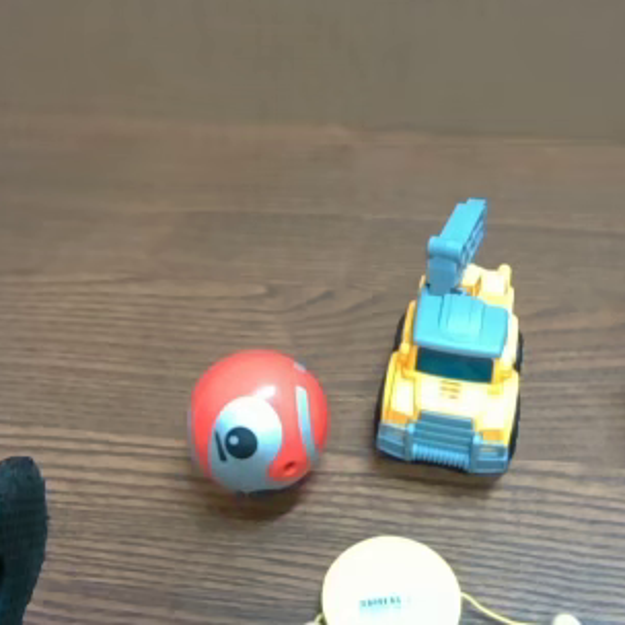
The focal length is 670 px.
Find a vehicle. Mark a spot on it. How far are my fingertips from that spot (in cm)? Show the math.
Where the fingertips would meet: at (369, 493), depth ≈ 9.5 cm
Vehicle: at (447, 406), depth ≈ 27.5 cm
Ahead = object depth - fingertip depth = 27.5 - 9.5 = 18.0 cm
Right of the fingertips ≈ 3.0 cm
Down from the fingertips ≈ 2.8 cm
Total distance = √(ahead² + right² + down²) = √(18.0² + 3.0² + 2.8²) = 18.5 cm
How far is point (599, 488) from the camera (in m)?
0.295
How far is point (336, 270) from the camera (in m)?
0.427
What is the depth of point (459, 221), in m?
0.324
